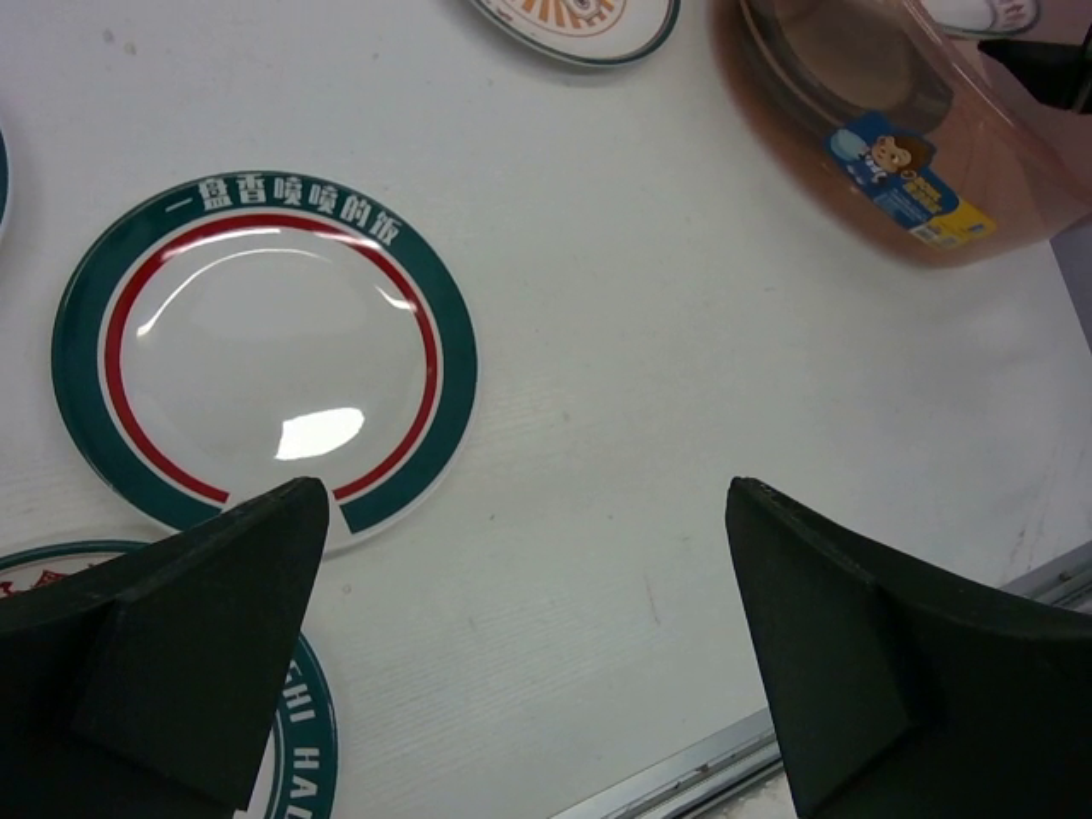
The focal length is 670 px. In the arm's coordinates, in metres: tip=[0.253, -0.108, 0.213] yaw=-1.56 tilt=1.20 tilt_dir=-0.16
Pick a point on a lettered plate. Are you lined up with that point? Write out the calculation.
Lettered plate: pixel (589, 33)
Spot straight below the gripper: (370, 556)
Offset right in the picture ≈ 0.127 m
Offset up in the picture ≈ 0.375 m
Picture right, in the arm's axes = (cos(yaw), sin(yaw)) = (cos(-1.56), sin(-1.56)) = (0.011, -1.000)
Picture up, in the arm's axes = (-sin(yaw), cos(yaw)) = (1.000, 0.011)
Move = offset right * picture right + offset up * picture up = 0.127 * (0.011, -1.000) + 0.375 * (1.000, 0.011) = (0.376, -0.123) m
Goal = tip + move = (0.253, -0.108) + (0.376, -0.123) = (0.629, -0.231) m
Distance to move = sqrt(0.376^2 + (-0.123)^2) = 0.396 m
Lined up (within 0.02 m)? 0.396 >= 0.02, so no
